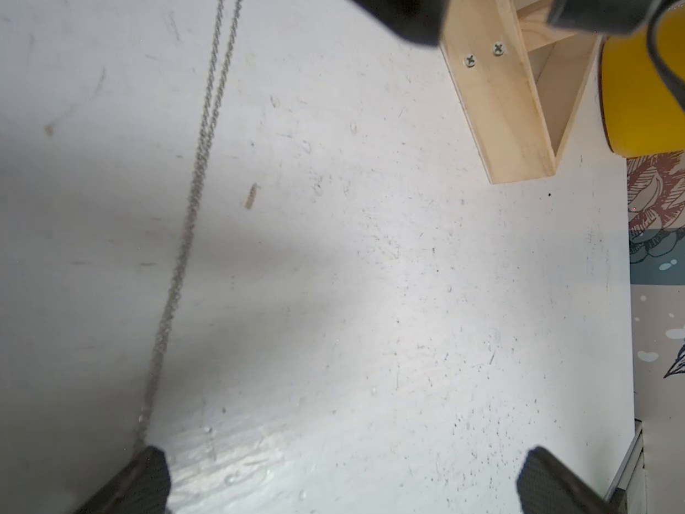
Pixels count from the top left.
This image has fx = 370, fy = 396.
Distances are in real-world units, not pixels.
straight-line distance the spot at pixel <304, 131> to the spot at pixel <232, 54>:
3.2 cm
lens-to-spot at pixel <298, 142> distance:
13.2 cm
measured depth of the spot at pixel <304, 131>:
13.4 cm
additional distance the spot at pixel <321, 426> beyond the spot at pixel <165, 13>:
3.7 cm
